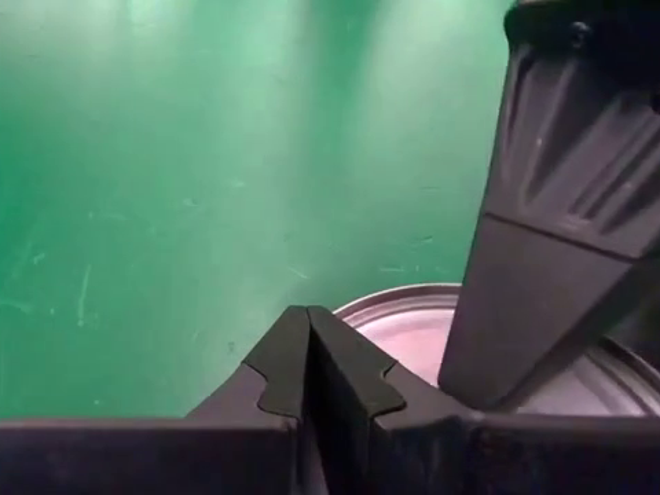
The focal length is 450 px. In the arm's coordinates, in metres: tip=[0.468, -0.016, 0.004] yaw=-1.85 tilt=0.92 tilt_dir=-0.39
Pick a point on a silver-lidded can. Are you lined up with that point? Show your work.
Silver-lidded can: at (609, 385)
Going straight down, the gripper lands at: (306, 336)
Error right in the picture ≈ 0.059 m
Error up in the picture ≈ -0.017 m
Picture right, in the arm's axes = (cos(yaw), sin(yaw)) = (cos(-1.85), sin(-1.85)) = (-0.276, -0.961)
Picture up, in the arm's axes = (-sin(yaw), cos(yaw)) = (0.961, -0.276)
Move = error right × picture right + error up × picture up = 0.059 × (-0.276, -0.961) + (-0.017) × (0.961, -0.276) = (-0.033, -0.052) m
New position = tip + move = (0.468, -0.016) + (-0.033, -0.052) = (0.435, -0.068) m
Length of the move = √((-0.033)² + (-0.052)²) = 0.062 m
Lined up (within 0.02 m)? 0.062 ≥ 0.02, so no
